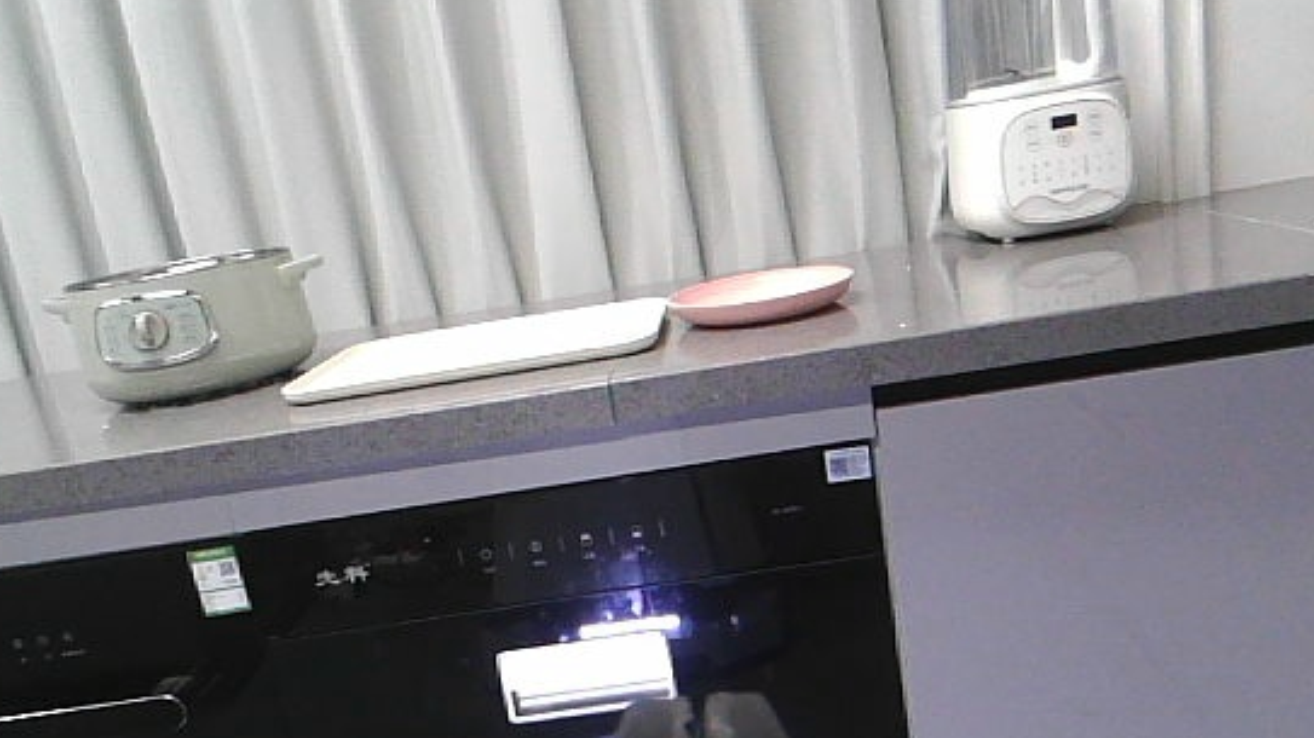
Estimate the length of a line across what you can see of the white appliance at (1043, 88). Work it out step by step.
Actual size ≈ 22.7 cm
Edge pixels: (950, 91), (1124, 86)
Size in pixels = sqrt((1124 - 950)^2 + (91 - 86)^2) = 174 px
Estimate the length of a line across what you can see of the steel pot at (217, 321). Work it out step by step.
Actual size ≈ 25.0 cm
Edge pixels: (77, 348), (306, 305)
Size in pixels = sqrt((306 - 77)^2 + (348 - 305)^2) = 233 px
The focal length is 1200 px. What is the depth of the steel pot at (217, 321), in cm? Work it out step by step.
Distance from the camera = focal length * actual size / size in pixels = 1200 * 25.0 / 233 = 128.8 cm
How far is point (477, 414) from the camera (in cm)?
106.2
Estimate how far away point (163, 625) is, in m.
1.13
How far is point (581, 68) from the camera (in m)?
1.61
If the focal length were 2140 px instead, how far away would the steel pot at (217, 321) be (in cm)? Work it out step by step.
Distance from the camera = focal length * actual size / size in pixels = 2140 * 25.0 / 233 = 229.6 cm
